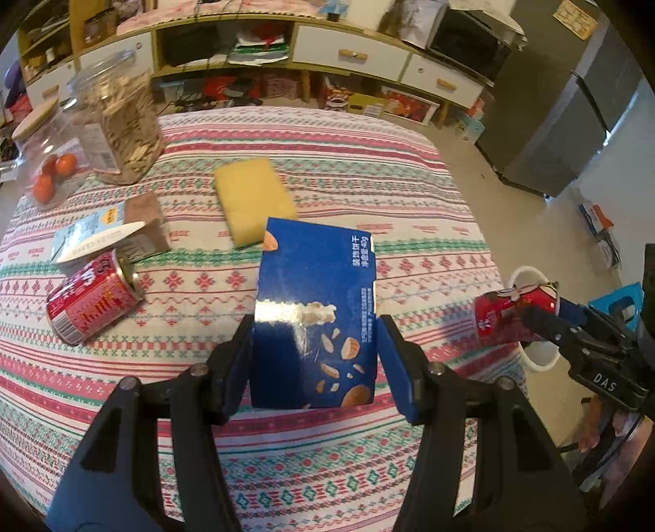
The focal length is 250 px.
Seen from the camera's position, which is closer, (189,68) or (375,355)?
(375,355)

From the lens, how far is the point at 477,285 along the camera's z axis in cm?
26.0

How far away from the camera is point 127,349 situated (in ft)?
0.499

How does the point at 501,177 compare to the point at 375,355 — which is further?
the point at 501,177

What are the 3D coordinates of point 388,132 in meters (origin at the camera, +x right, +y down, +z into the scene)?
(0.121, -0.210, 0.375)

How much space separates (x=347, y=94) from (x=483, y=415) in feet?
3.500

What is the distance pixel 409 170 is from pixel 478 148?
1.304 metres

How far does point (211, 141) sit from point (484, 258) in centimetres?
39.7

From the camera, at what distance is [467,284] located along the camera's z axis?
0.255 metres

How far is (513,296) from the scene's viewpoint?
0.154m

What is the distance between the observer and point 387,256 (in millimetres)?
249

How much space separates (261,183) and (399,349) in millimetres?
193

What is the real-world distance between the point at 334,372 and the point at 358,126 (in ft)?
1.222

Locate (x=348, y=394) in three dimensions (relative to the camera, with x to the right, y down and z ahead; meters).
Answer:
(0.014, 0.061, 0.100)

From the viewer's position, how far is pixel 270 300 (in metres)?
0.107

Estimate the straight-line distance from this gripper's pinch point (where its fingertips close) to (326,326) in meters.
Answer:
0.023

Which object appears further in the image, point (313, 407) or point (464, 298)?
point (464, 298)

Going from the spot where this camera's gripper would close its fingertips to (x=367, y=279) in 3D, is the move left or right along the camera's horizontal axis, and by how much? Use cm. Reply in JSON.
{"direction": "right", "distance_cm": 2.5}

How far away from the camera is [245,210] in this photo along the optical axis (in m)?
0.209

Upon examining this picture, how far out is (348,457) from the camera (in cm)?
15.0

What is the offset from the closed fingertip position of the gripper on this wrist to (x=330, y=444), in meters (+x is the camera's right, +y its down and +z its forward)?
(0.011, 0.109, 0.024)

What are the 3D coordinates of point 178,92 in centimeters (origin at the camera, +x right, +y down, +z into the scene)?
(-54.4, -64.8, 72.1)

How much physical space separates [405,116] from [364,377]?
51.78 inches

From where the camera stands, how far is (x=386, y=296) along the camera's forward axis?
0.747 ft

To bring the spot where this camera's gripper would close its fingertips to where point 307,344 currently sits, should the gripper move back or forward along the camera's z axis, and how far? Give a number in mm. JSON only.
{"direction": "back", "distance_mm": 26}

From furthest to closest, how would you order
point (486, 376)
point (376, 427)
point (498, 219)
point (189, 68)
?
point (498, 219) → point (189, 68) → point (486, 376) → point (376, 427)

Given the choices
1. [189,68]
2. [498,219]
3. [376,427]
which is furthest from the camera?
[498,219]
